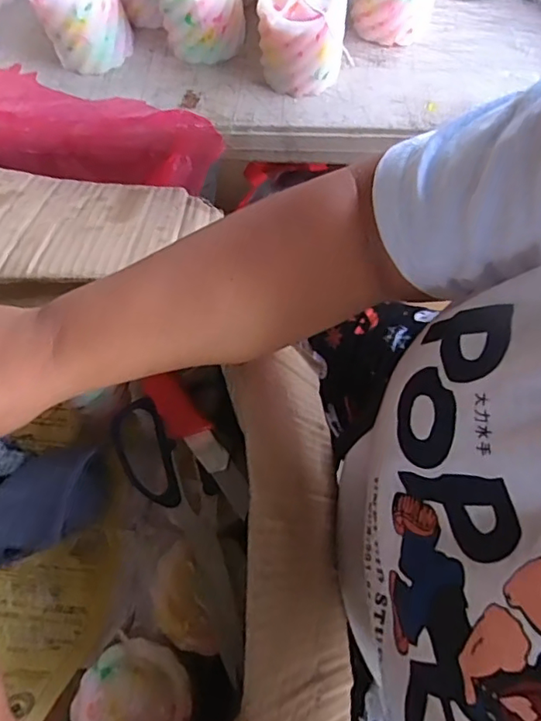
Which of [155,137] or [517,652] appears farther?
[155,137]

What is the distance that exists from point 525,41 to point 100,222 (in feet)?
1.304

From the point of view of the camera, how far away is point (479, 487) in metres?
0.233

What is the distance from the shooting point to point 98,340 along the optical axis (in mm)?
299

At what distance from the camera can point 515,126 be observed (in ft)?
0.743

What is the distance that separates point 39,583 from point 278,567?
228 mm

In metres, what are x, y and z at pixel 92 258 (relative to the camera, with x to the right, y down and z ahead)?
(-0.121, -0.075, 0.369)

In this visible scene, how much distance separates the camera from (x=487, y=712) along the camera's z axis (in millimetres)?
208

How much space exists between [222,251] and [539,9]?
40.2 cm

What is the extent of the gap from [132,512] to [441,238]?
0.327 metres

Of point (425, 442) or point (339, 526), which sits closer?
point (425, 442)

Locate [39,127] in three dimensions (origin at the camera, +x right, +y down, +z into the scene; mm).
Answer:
(-198, -206, 449)

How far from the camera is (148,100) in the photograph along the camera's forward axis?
1.459ft

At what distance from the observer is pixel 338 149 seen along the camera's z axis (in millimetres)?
446

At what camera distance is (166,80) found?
446mm

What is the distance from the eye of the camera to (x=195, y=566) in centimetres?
38.1

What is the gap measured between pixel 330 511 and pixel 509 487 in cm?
21.5

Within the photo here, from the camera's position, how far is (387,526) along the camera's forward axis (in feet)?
0.908

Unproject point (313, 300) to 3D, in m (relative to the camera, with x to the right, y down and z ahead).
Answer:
(0.026, -0.039, 0.314)

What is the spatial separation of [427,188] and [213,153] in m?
0.256

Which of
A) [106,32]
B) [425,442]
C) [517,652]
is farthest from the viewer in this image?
[106,32]

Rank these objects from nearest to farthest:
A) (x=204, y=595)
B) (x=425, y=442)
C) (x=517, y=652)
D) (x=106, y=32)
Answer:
(x=517, y=652)
(x=425, y=442)
(x=204, y=595)
(x=106, y=32)
